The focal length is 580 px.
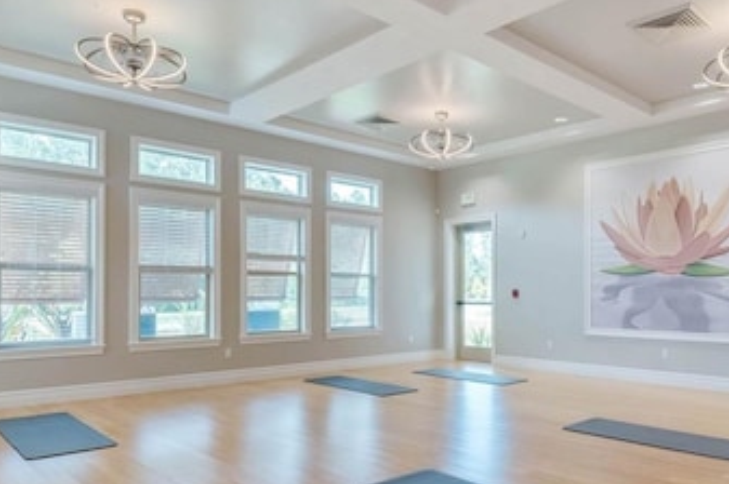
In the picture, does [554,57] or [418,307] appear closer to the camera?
[554,57]

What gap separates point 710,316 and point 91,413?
6.63 metres

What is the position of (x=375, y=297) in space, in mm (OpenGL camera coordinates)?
(233, -905, -9245)

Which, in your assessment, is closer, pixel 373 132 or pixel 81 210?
pixel 81 210

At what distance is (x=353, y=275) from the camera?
9090 millimetres

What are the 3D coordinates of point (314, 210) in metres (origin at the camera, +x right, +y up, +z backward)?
(-0.63, 0.41, -8.72)

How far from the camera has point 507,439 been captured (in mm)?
4343

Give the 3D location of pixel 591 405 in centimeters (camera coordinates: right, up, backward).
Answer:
(234, -168, -550)

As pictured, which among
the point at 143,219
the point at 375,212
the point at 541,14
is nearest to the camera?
the point at 541,14

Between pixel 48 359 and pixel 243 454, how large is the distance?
135 inches

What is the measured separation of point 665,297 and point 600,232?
130 cm

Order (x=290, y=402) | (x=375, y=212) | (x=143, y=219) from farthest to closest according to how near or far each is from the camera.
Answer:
(x=375, y=212) > (x=143, y=219) > (x=290, y=402)

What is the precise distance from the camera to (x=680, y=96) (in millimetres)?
6456

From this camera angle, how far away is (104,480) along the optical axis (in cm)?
380

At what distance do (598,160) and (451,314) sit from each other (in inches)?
143

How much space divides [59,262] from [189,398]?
1.96 meters

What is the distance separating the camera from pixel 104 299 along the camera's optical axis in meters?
7.03

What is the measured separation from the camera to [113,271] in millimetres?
7125

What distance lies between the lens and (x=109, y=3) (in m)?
5.24

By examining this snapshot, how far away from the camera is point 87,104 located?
7160mm

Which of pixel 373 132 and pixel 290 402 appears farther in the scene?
pixel 373 132

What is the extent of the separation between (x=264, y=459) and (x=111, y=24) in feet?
12.9

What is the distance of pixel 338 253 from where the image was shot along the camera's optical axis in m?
8.97
